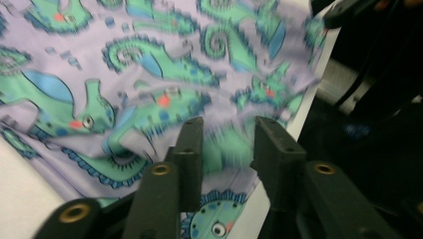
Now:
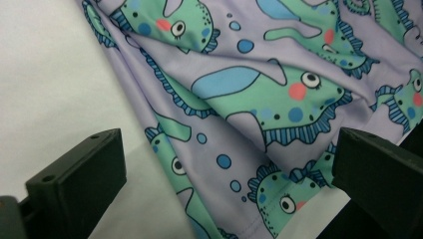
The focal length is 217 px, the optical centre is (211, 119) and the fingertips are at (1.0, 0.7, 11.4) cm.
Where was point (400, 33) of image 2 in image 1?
[253, 63]
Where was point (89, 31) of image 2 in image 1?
[12, 151]
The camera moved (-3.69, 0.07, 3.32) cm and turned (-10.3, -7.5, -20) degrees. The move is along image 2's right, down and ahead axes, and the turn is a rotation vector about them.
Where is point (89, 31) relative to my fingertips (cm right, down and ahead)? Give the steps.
Same point in image 1: (12, 151)
Lens distortion: small
Corrected for the turn = (12, 151) rotated by (10.3, 7.5, 20) degrees = (63, 52)
Shift in x = 63 - 89 = -26 px
Pixels from centre = 63 - 211 = -148 px
Depth = (focal length * move right - pixels from centre * move ahead) / shift = (217 * (-3.69) - (-148) * 3.32) / (-26) = (-800.73 - (-491.36)) / (-26) = -309.37 / (-26) = 11.9 cm
Right of the camera = (x - centre x) * depth / focal length = (89 - 211) * 11.9 / 217 = -6.7 cm
Down from the camera = (y - centre y) * depth / focal length = (31 - 119) * 11.9 / 217 = -4.8 cm
From the fingertips = (right, down, depth) - fingertips = (-6.7, -4.8, 11.9) - (1.0, 0.7, 11.4) = (-7.7, -5.5, 0.5) cm
Between the fingers? no
